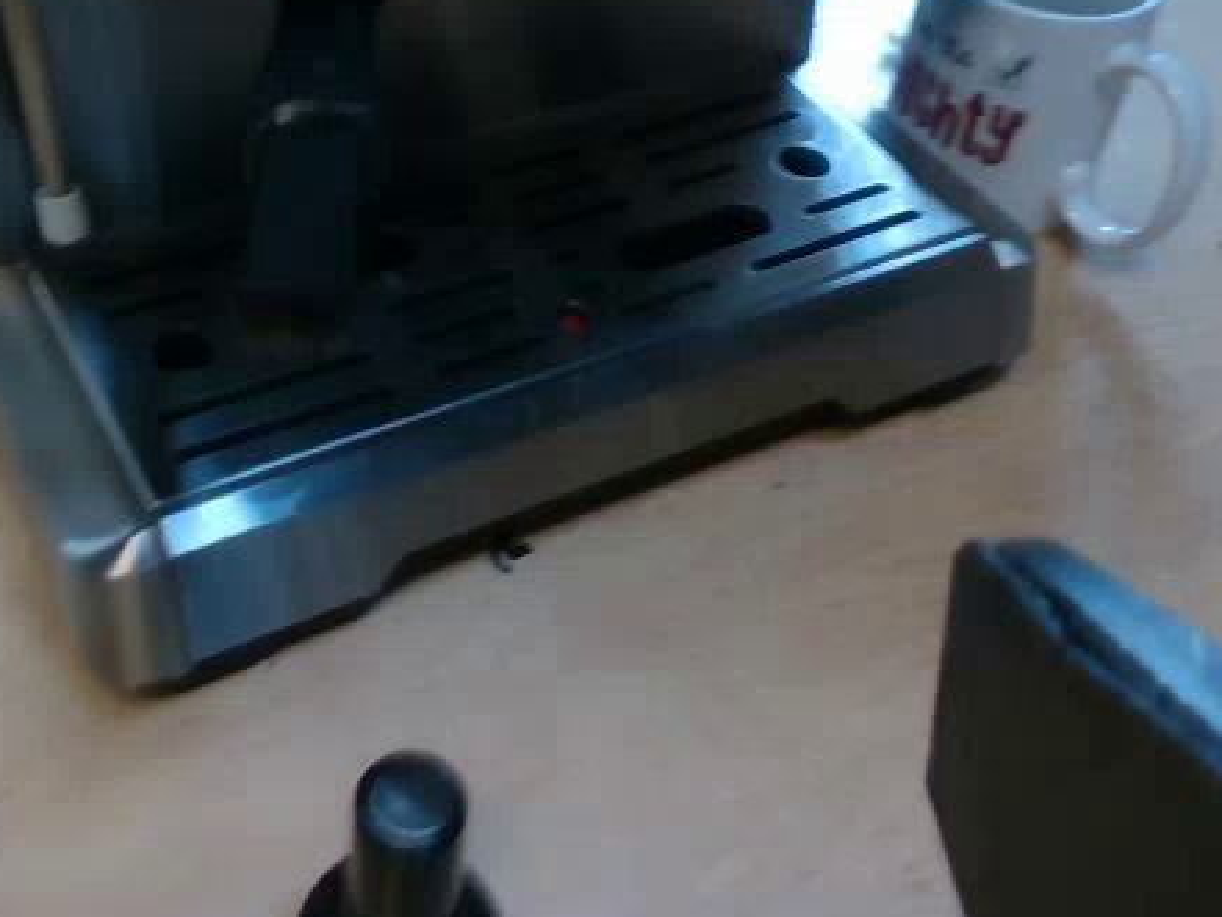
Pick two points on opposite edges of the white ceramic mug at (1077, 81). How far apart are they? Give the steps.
Real span: about 10.4 cm
Edges: (909, 33), (1210, 120)
Span in pixels = sqrt((1210 - 909)^2 + (120 - 33)^2) = 313 px
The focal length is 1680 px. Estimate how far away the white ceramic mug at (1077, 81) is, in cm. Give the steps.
Distance from the camera = focal length * real span / span in pixels = 1680 * 10.4 / 313 = 55.8 cm
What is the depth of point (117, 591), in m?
0.426
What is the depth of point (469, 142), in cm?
55.9
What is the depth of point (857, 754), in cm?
45.3
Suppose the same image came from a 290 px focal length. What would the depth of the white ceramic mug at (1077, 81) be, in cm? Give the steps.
Distance from the camera = focal length * real span / span in pixels = 290 * 10.4 / 313 = 9.6 cm
